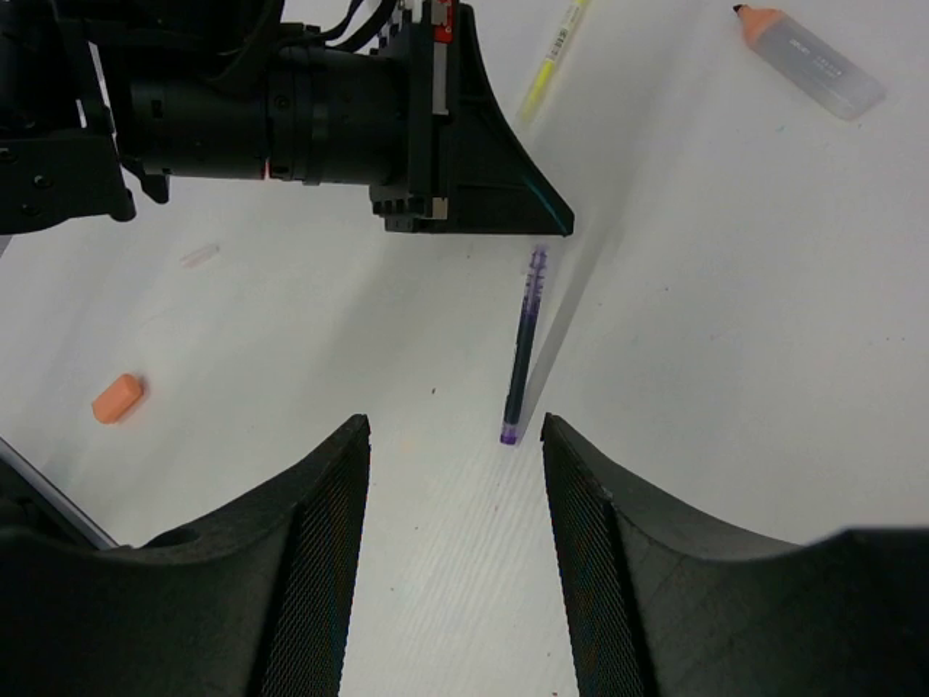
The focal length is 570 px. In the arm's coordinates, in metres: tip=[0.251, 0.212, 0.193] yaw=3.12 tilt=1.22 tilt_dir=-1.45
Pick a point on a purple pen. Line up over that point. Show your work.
Purple pen: pixel (540, 254)
Where the gripper would land: (584, 487)
Gap right in the picture: about -0.015 m
Gap up in the picture: about 0.143 m
Picture right, in the arm's axes = (cos(yaw), sin(yaw)) = (cos(3.12), sin(3.12)) = (-1.000, 0.022)
Picture up, in the arm's axes = (-sin(yaw), cos(yaw)) = (-0.022, -1.000)
Move = gap right * picture right + gap up * picture up = -0.015 * (-1.000, 0.022) + 0.143 * (-0.022, -1.000) = (0.012, -0.143) m
Goal = tip + move = (0.251, 0.212) + (0.012, -0.143) = (0.263, 0.069) m
Distance to move = sqrt(0.012^2 + (-0.143)^2) = 0.144 m
Lined up before the move (within 0.02 m)? 0.144 >= 0.02, so no
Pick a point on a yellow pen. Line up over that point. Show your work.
Yellow pen: pixel (533, 100)
Where the gripper would land: (584, 487)
Gap right in the picture: about -0.013 m
Gap up in the picture: about 0.260 m
Picture right, in the arm's axes = (cos(yaw), sin(yaw)) = (cos(3.12), sin(3.12)) = (-1.000, 0.022)
Picture up, in the arm's axes = (-sin(yaw), cos(yaw)) = (-0.022, -1.000)
Move = gap right * picture right + gap up * picture up = -0.013 * (-1.000, 0.022) + 0.260 * (-0.022, -1.000) = (0.007, -0.260) m
Goal = tip + move = (0.251, 0.212) + (0.007, -0.260) = (0.258, -0.048) m
Distance to move = sqrt(0.007^2 + (-0.260)^2) = 0.260 m
Lined up before the move (within 0.02 m)? 0.260 >= 0.02, so no
